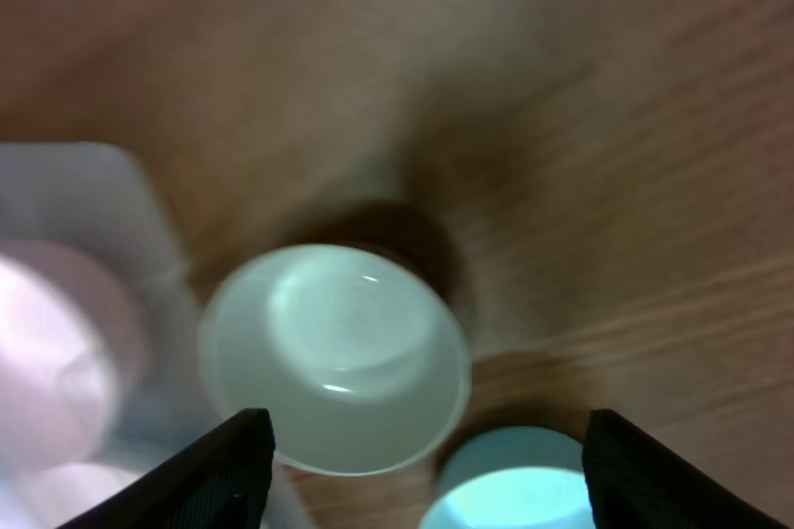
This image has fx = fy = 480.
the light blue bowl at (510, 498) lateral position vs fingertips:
Right: 5 centimeters.
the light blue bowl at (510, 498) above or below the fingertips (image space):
Below.
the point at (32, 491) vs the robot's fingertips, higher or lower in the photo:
Lower.
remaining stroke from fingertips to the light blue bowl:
13 centimeters.
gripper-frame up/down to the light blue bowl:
Down: 18 centimeters.
